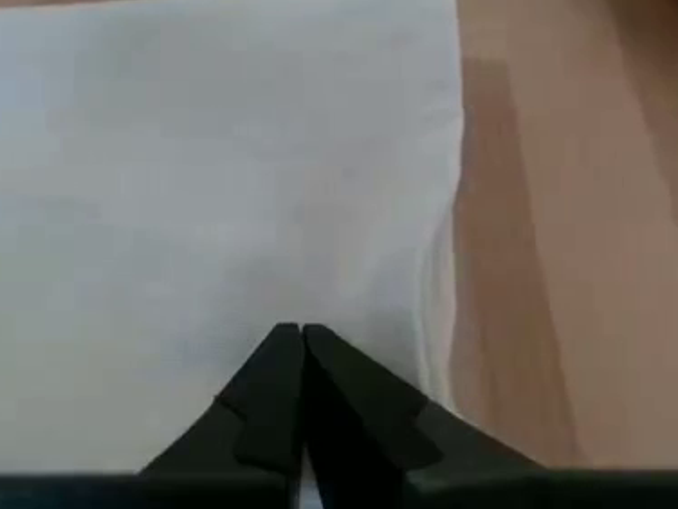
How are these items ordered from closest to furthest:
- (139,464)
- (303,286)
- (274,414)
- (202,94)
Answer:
1. (274,414)
2. (139,464)
3. (303,286)
4. (202,94)

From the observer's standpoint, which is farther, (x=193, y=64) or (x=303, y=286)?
(x=193, y=64)

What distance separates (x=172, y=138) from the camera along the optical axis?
15.4 cm

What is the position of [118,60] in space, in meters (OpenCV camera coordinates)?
(-0.064, -0.056, 0.163)

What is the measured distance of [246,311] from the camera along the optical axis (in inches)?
5.23

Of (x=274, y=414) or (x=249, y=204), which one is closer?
(x=274, y=414)

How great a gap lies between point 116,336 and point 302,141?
0.224 feet

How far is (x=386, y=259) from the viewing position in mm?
138

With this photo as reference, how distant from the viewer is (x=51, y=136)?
5.97 inches

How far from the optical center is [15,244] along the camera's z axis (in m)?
0.138

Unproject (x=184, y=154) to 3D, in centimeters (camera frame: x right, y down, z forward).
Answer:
(-4.1, -2.6, 15.2)

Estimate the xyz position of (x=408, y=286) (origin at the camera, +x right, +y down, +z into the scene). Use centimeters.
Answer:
(1.5, 0.7, 13.3)

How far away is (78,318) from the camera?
13.1 centimetres

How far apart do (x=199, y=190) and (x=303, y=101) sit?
0.125 feet

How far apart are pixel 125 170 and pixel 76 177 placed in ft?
0.043

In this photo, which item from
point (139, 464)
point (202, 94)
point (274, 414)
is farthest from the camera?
point (202, 94)

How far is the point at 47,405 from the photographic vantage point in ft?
0.394

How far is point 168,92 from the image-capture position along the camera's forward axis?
160 millimetres

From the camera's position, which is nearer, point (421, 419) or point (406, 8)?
point (421, 419)

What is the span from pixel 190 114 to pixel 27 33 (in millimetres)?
60

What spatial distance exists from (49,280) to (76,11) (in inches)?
3.50

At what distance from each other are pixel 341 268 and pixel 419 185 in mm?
29

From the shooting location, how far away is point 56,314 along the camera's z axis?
13.1 cm
